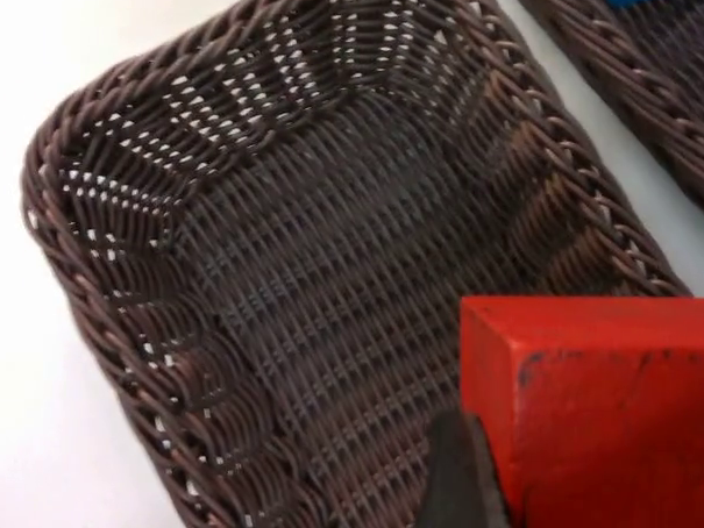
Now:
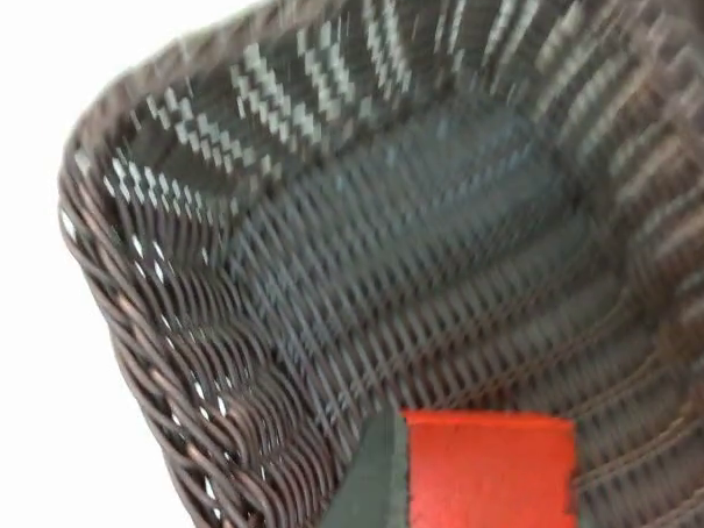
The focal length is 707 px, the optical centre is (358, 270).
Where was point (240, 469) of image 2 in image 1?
[186, 410]
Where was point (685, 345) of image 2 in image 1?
[553, 294]
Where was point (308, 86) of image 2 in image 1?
[229, 97]
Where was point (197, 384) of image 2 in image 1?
[146, 344]
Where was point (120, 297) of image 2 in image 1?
[77, 274]
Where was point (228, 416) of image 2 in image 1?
[173, 367]
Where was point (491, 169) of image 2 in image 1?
[391, 158]
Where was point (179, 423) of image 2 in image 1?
[131, 372]
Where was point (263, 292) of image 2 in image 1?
[204, 270]
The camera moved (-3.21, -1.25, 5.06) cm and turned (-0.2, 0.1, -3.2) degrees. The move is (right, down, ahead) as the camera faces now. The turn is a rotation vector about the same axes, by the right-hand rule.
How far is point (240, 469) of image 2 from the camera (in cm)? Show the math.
Match in image 1: (186, 410)
Lens distortion: small
Corrected for the turn = (186, 410) rotated by (0.2, -0.1, 3.2) degrees = (177, 398)
Shift in y = 398 - 469 = -71 px
Pixels from centre = 398 - 270 = 128 px
Depth = (focal length * move down - pixels from centre * move ahead) / shift = (707 * (-1.25) - 128 * 5.06) / (-71) = (-883.75 - 647.68) / (-71) = -1531.43 / (-71) = 21.6 cm
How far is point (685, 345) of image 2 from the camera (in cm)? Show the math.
Match in image 1: (553, 294)
Lens distortion: small
Corrected for the turn = (553, 294) rotated by (0.2, -0.1, 3.2) degrees = (550, 302)
Shift in x = 550 - 685 = -135 px
Pixels from centre = 550 - 358 = 192 px
Depth = (focal length * move right - pixels from centre * move ahead) / shift = (707 * (-3.21) - 192 * 5.06) / (-135) = (-2269.47 - 971.52) / (-135) = -3240.99 / (-135) = 24.0 cm
